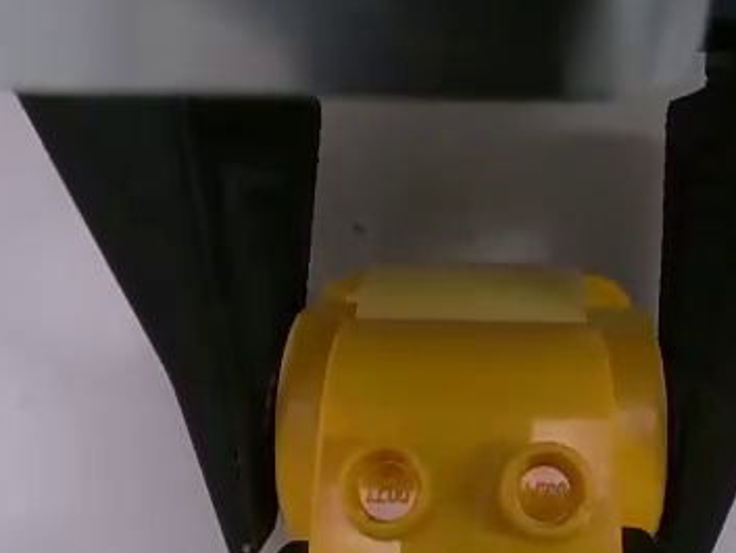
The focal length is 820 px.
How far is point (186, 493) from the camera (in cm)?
14.0
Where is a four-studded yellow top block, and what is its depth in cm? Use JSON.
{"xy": [472, 414], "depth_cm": 8.7}
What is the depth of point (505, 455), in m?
0.09
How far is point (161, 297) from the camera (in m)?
0.10
